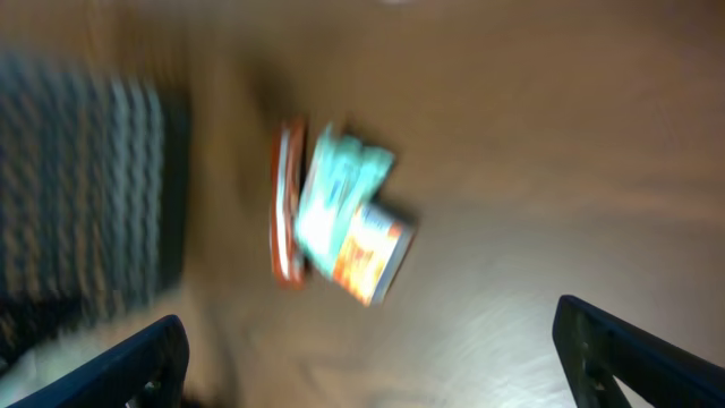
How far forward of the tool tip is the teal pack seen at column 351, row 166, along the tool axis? ~24.0 cm
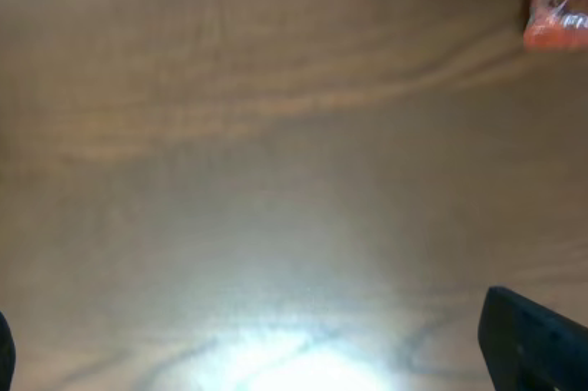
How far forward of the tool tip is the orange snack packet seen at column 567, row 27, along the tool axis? ~28.0 cm
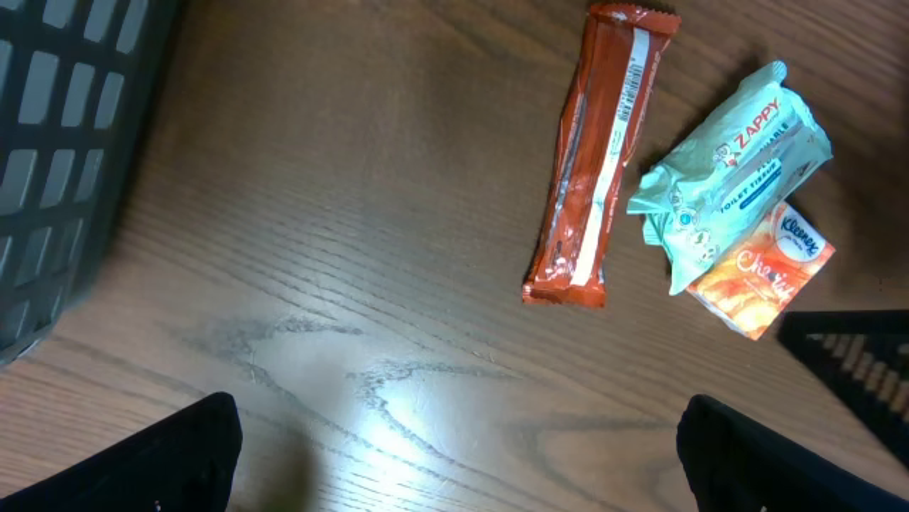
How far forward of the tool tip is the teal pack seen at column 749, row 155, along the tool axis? ~18.2 cm
